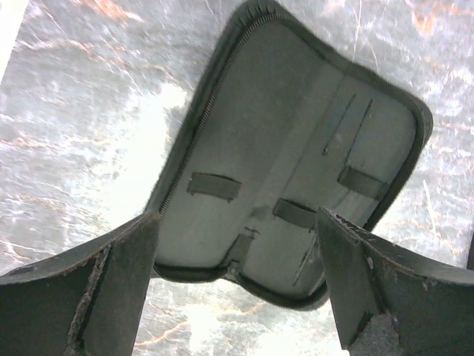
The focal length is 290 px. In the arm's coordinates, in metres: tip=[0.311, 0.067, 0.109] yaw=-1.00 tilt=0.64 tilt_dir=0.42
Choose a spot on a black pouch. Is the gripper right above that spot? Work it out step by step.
Black pouch: pixel (293, 130)
Going straight down, the gripper lands at: (228, 179)
Error right in the picture ≈ 0.055 m
Error up in the picture ≈ 0.035 m
Picture right, in the arm's axes = (cos(yaw), sin(yaw)) = (cos(-1.00), sin(-1.00)) = (0.540, -0.841)
Picture up, in the arm's axes = (-sin(yaw), cos(yaw)) = (0.841, 0.540)
Move = error right × picture right + error up × picture up = 0.055 × (0.540, -0.841) + 0.035 × (0.841, 0.540) = (0.059, -0.027) m
Target = tip + move = (0.311, 0.067) + (0.059, -0.027) = (0.370, 0.040) m
Distance to move = √(0.059² + (-0.027)²) = 0.065 m
Lined up (within 0.02 m)? 0.065 ≥ 0.02, so no
